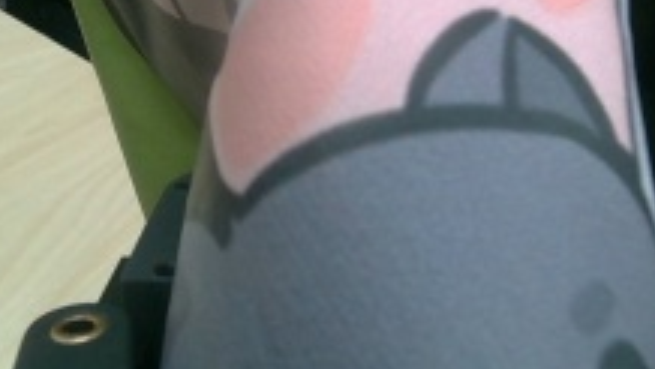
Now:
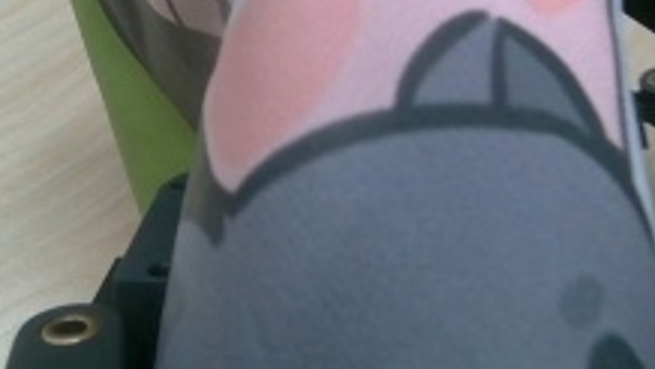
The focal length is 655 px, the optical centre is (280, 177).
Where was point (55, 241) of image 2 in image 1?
out of view
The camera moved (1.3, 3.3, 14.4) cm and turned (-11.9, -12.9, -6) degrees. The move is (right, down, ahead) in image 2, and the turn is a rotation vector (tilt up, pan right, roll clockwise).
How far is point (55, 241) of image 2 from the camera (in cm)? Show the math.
In image 1: out of view, so can't triangulate
Depth by eye ≈ 17.2 cm
